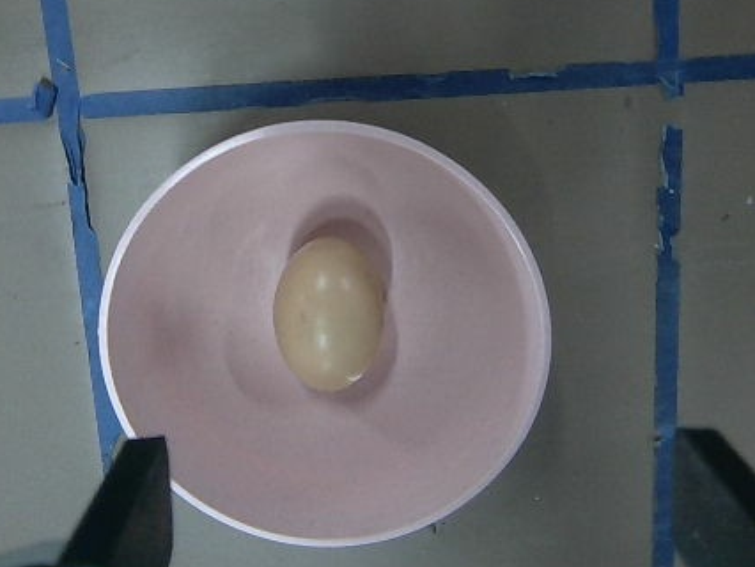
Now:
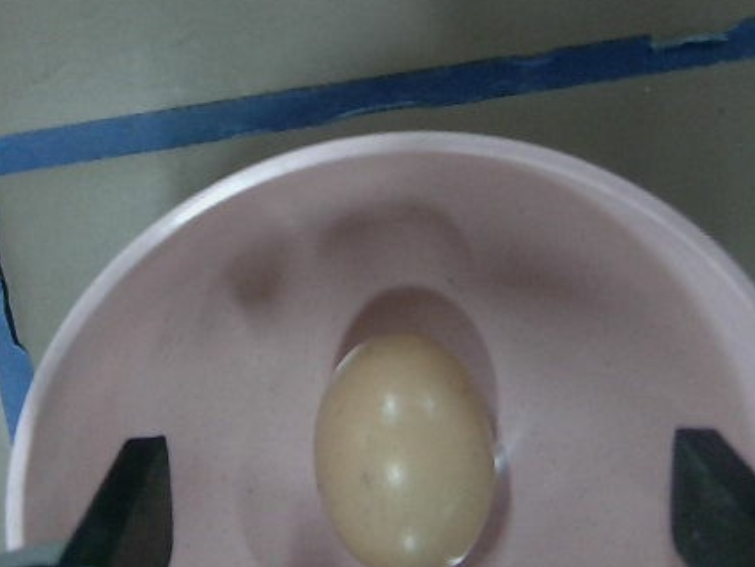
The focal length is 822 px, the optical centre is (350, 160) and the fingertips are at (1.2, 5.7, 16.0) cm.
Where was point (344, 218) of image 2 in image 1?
[304, 167]
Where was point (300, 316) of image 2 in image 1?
[272, 224]
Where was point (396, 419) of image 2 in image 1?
[324, 290]
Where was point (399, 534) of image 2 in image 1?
[320, 360]
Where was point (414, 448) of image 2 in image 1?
[334, 309]
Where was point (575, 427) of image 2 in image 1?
[437, 310]
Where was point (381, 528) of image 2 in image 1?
[310, 356]
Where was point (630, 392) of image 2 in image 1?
[468, 291]
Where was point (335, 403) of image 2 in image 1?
[289, 277]
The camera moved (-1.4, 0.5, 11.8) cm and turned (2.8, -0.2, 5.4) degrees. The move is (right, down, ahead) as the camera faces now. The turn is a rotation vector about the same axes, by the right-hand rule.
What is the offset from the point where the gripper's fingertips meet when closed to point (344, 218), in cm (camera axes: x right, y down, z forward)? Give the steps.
Match in image 1: (304, 167)
Lens distortion: small
Corrected for the turn = (304, 167) rotated by (-2.8, 0.2, -5.4) degrees = (310, 211)
Parallax in x = 310 − 344 = -34 px
Pixels from centre = 310 − 350 = -40 px
Depth = (focal length × move right − pixels from centre × move ahead) / parallax = (822 × (-1.4) − (-40) × 11.8) / (-34) = (-1150.8 − (-472)) / (-34) = -678.8 / (-34) = 20.0 cm
Right of the camera = (x − centre x) × depth / focal length = (344 − 350) × 20.0 / 822 = -0.1 cm
Down from the camera = (y − centre y) × depth / focal length = (218 − 160) × 20.0 / 822 = 1.4 cm
Offset = (right, down, depth) − fingertips = (-0.1, 1.4, 20.0) − (1.2, 5.7, 16.0) = (-1.3, -4.3, 4.0) cm
Is that point where the fingertips would close? no
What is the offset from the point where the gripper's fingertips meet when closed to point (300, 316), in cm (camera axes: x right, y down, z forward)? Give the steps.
Match in image 1: (272, 224)
Lens distortion: small
Corrected for the turn = (272, 224) rotated by (-2.8, 0.2, -5.4) degrees = (283, 271)
Parallax in y = 271 − 316 = -45 px
Pixels from centre = 271 − 160 = 111 px
Depth = (focal length × move down − pixels from centre × move ahead) / parallax = (822 × 0.5 − 111 × 11.8) / (-45) = (411 − 1309.8) / (-45) = -898.8 / (-45) = 20.0 cm
Right of the camera = (x − centre x) × depth / focal length = (300 − 350) × 20.0 / 822 = -1.2 cm
Down from the camera = (y − centre y) × depth / focal length = (316 − 160) × 20.0 / 822 = 3.8 cm
Offset = (right, down, depth) − fingertips = (-1.2, 3.8, 20.0) − (1.2, 5.7, 16.0) = (-2.4, -1.9, 4.0) cm
Is that point where the fingertips would close? no
